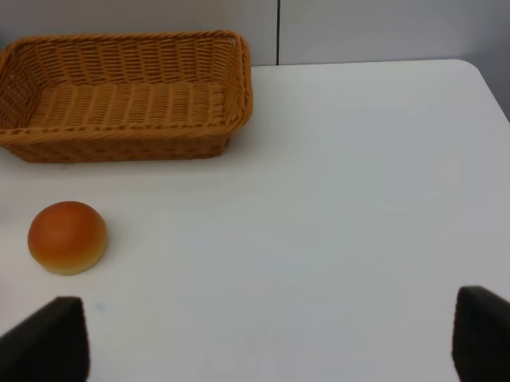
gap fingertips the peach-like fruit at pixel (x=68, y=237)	35 cm.
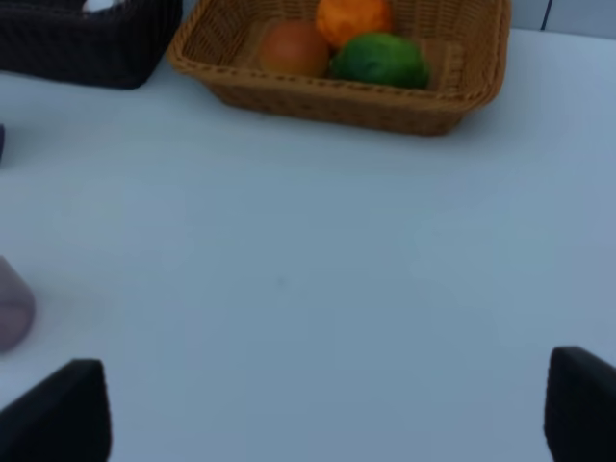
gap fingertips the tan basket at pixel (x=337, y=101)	42 cm.
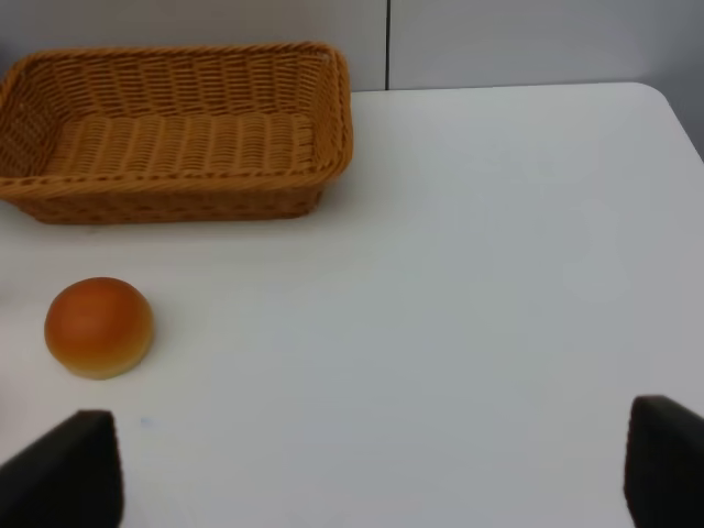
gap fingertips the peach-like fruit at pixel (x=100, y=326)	34 cm.
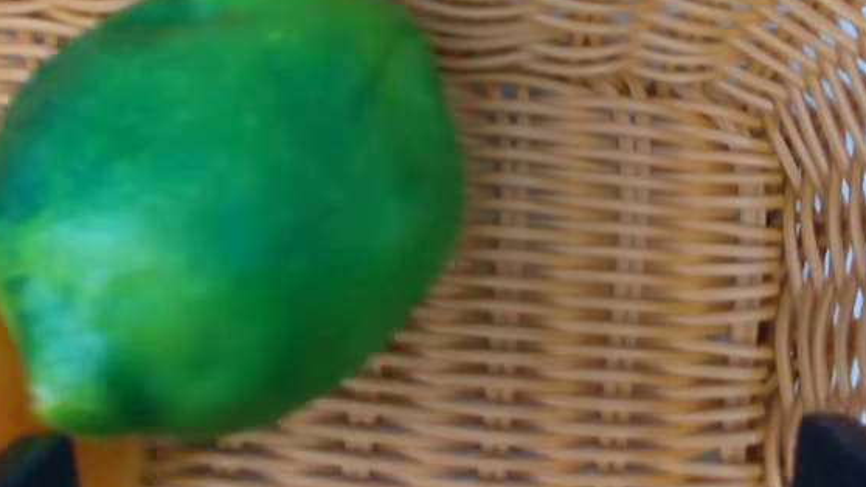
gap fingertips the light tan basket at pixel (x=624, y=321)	10 cm.
